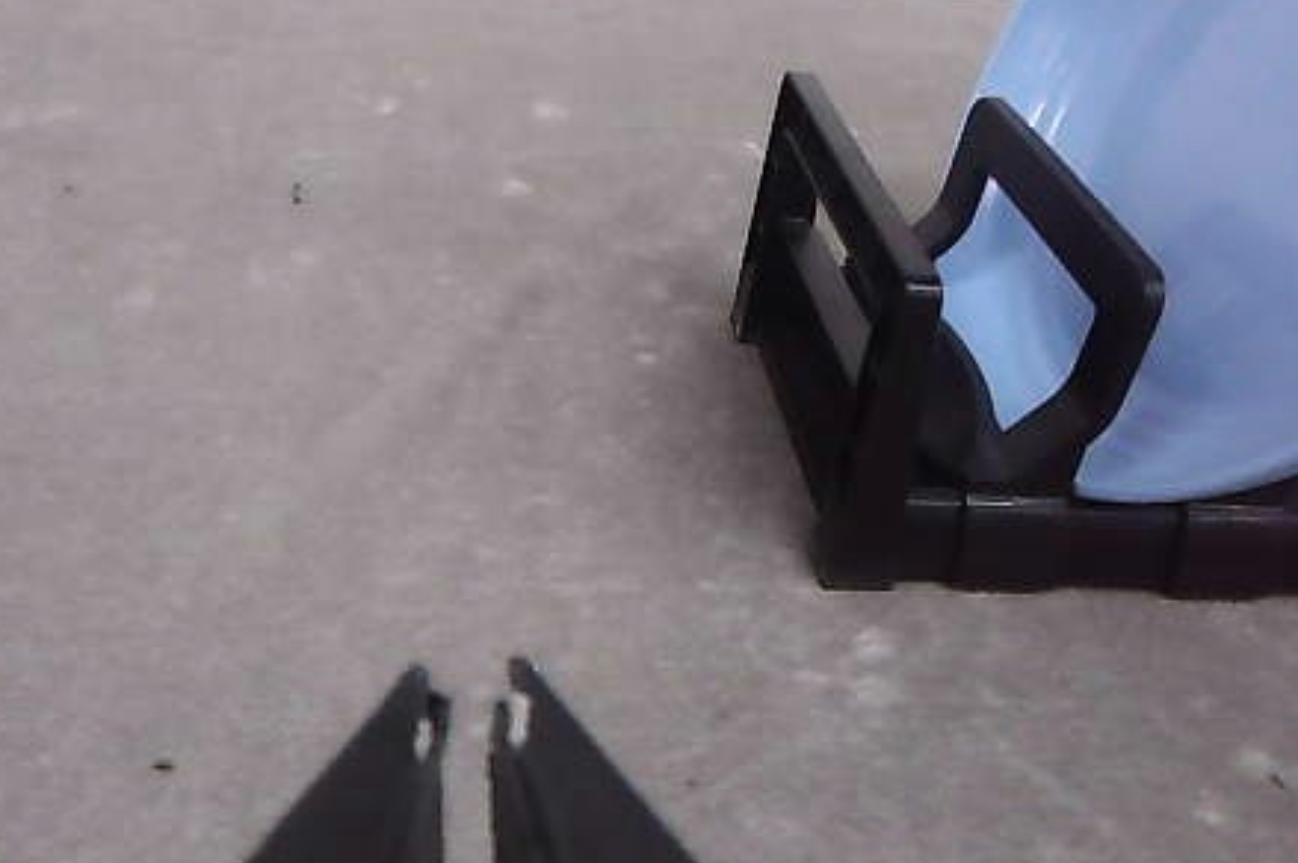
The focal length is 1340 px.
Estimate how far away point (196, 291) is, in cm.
40.5
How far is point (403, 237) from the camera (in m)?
0.44
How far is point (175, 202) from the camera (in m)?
0.45
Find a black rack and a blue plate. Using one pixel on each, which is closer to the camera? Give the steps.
Black rack: pixel (926, 492), depth: about 30.7 cm
Blue plate: pixel (1190, 45), depth: about 36.0 cm
Depths: 30.7 < 36.0
Answer: black rack
